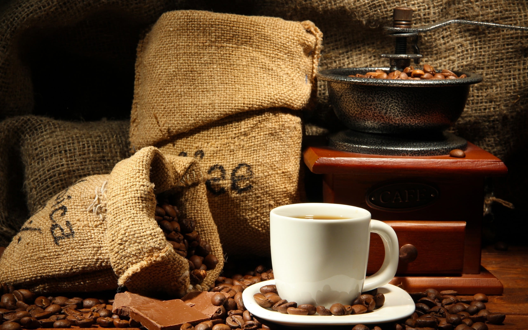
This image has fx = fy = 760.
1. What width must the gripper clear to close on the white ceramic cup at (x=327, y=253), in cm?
7.3 cm
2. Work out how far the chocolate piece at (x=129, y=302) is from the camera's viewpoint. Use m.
0.570 m
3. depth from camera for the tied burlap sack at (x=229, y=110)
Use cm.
66.7 cm
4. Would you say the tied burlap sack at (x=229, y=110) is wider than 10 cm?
yes
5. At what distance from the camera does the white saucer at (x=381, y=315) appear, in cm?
54.0 cm
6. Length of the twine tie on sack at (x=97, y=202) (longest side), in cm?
2.9 cm
